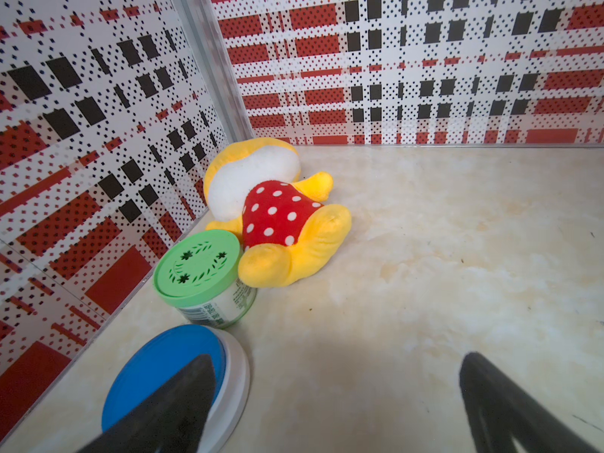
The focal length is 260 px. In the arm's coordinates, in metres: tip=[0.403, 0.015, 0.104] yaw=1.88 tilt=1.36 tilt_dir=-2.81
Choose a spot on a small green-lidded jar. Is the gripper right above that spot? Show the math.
Small green-lidded jar: pixel (197, 284)
Where the gripper would land: (354, 441)
Gap right in the image ≈ -0.111 m
Gap up in the image ≈ 0.082 m
Image right, in the arm's axes = (cos(yaw), sin(yaw)) = (cos(1.88), sin(1.88)) = (-0.304, 0.953)
Image up, in the arm's axes = (-sin(yaw), cos(yaw)) = (-0.953, -0.304)
Move = gap right × image right + gap up × image up = -0.111 × (-0.304, 0.953) + 0.082 × (-0.953, -0.304) = (-0.044, -0.131) m
Goal = tip + move = (0.403, 0.015) + (-0.044, -0.131) = (0.359, -0.116) m
Distance to move = √((-0.044)² + (-0.131)²) = 0.138 m
Lined up (within 0.02 m)? 0.138 ≥ 0.02, so no
